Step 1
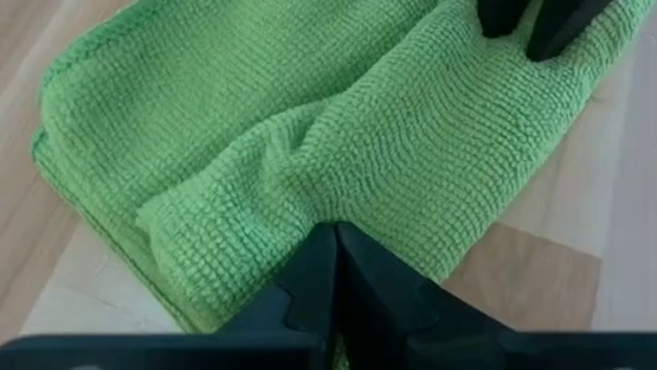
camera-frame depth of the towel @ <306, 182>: 11 cm
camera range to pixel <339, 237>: 10 cm
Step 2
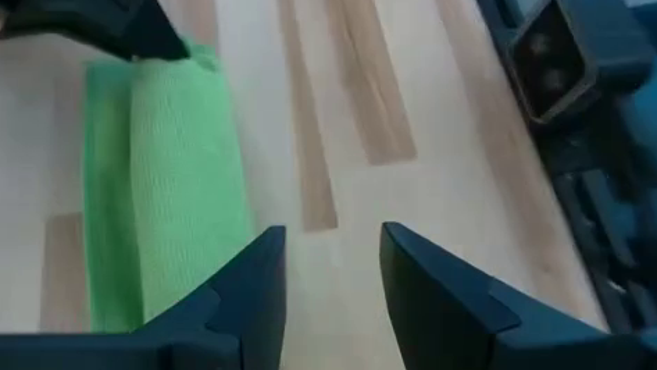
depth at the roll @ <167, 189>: 19 cm
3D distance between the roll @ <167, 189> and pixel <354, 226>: 8 cm
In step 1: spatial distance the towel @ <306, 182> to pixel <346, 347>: 4 cm
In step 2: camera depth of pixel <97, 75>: 22 cm
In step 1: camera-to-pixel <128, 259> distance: 11 cm
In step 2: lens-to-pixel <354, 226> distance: 21 cm
